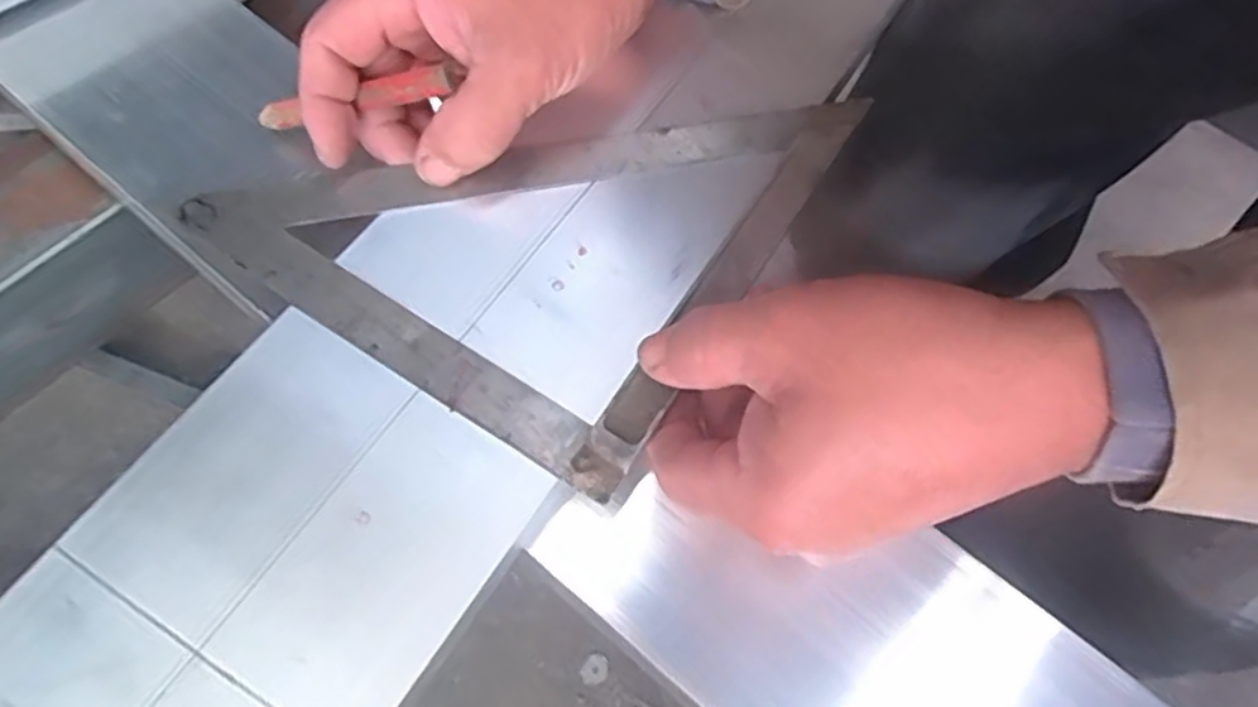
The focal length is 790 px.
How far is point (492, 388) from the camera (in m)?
0.311
